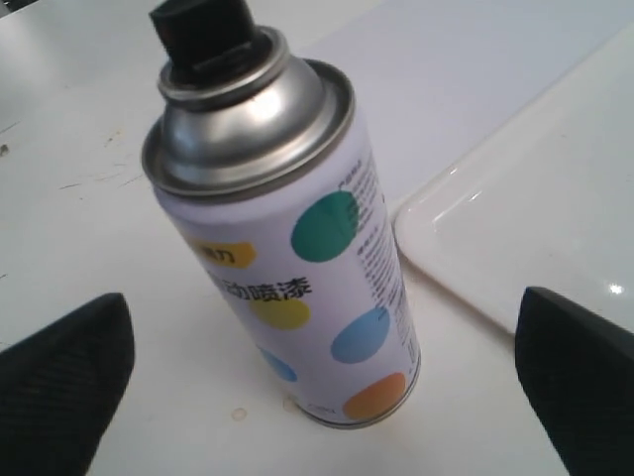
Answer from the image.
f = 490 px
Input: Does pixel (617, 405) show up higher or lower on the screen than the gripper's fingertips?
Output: Pixel (617, 405) is lower in the photo.
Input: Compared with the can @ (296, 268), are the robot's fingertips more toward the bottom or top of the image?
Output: The robot's fingertips are closer to the bottom edge than the can @ (296, 268).
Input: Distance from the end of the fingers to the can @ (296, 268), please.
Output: 2.2 cm, roughly.
